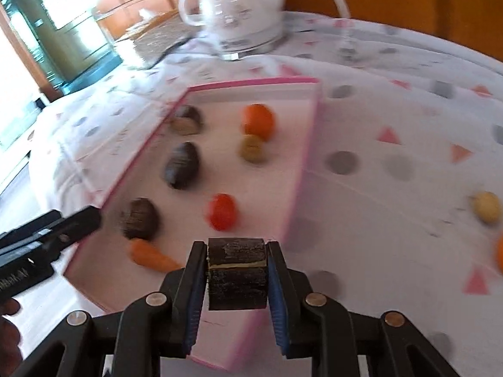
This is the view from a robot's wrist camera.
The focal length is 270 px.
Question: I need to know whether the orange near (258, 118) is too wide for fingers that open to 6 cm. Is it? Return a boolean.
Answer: False

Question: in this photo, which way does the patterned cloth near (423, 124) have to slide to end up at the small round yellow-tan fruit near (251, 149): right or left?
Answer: Left

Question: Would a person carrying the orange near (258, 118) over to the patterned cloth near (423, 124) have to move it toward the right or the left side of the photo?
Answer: Right

